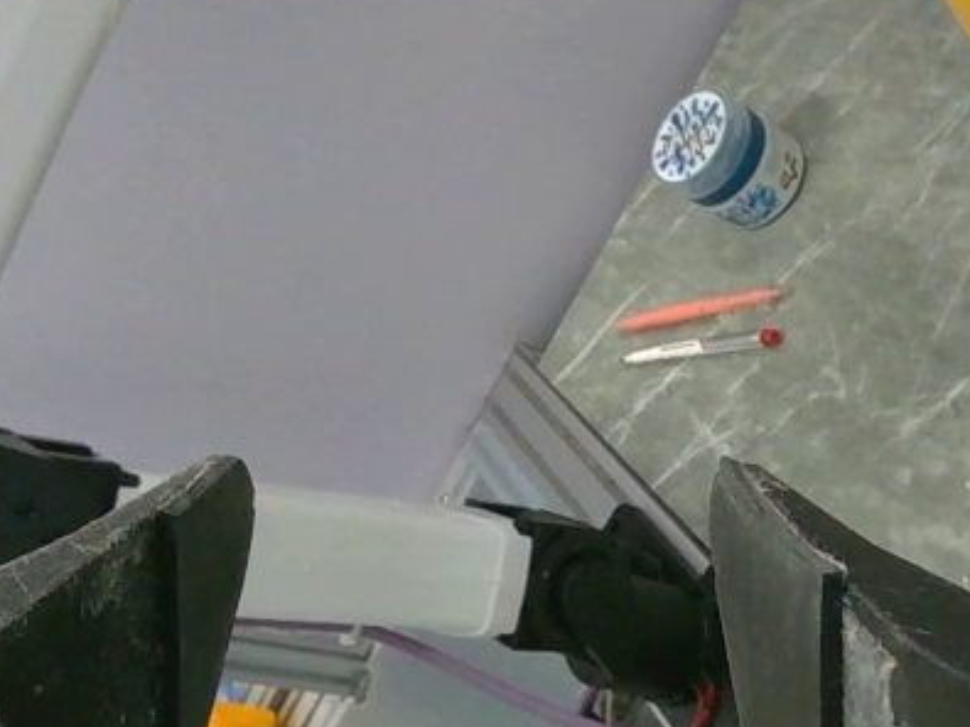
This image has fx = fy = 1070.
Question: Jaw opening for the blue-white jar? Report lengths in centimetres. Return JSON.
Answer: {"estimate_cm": 6.2}

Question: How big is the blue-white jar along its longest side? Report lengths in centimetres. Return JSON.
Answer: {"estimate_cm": 8.9}

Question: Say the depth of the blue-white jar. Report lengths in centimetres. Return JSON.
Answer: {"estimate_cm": 61.7}

